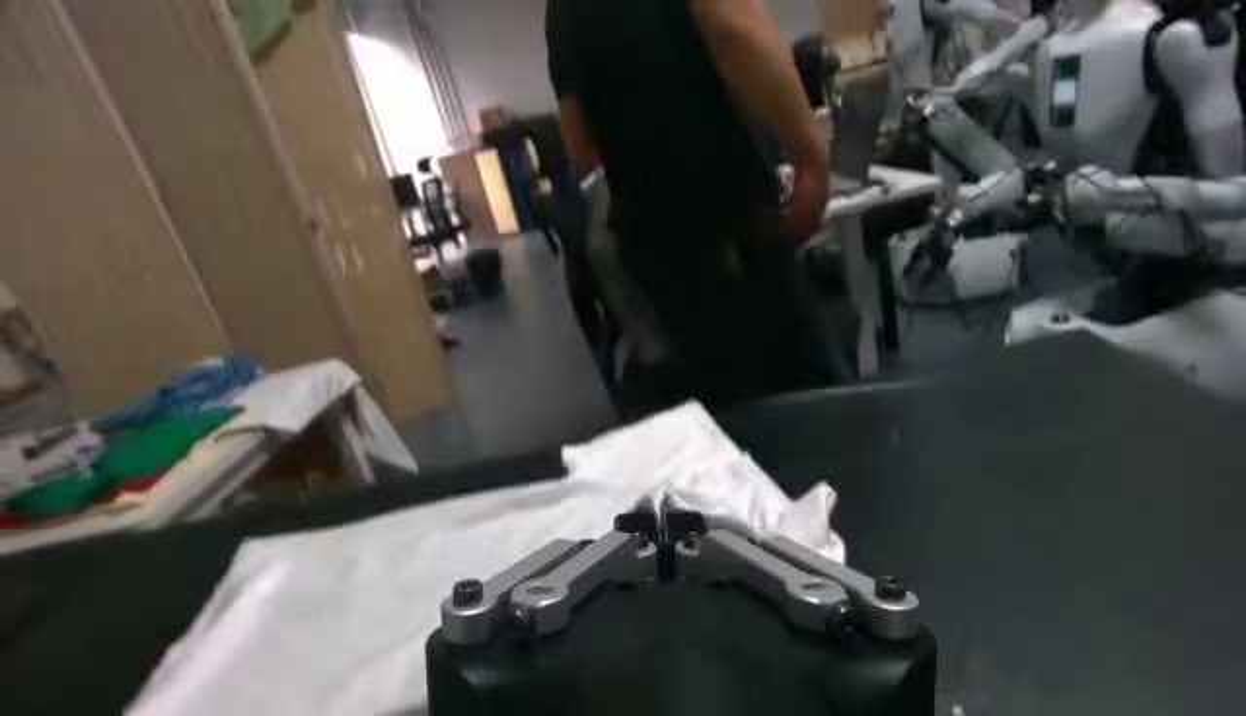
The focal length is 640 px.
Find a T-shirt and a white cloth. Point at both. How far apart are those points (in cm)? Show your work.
T-shirt: at (690, 176), depth ≈ 108.0 cm
White cloth: at (314, 627), depth ≈ 53.2 cm
Offset across the image ≈ 65.4 cm
Depth offset = 108.0 − 53.2 = 54.8 cm
Total distance = √(offset across the image² + depth offset²) = √(65.4² + 54.8²) = 85.3 cm
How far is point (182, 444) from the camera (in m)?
1.006
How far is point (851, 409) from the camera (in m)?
0.635
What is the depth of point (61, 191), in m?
2.053
